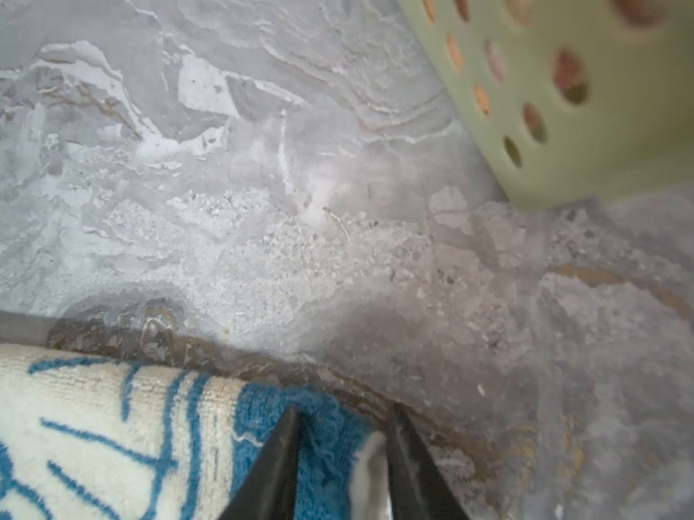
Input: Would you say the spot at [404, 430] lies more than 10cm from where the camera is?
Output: No
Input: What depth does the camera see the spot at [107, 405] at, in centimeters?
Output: The camera is 10.8cm from the spot at [107, 405].
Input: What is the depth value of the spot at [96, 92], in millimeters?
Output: The spot at [96, 92] sits about 134mm away.
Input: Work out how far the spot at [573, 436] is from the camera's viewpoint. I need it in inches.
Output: Close to 3.4in.
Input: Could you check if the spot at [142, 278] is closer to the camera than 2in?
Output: No
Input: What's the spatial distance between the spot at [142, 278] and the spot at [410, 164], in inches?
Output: Estimated: 4.7in.
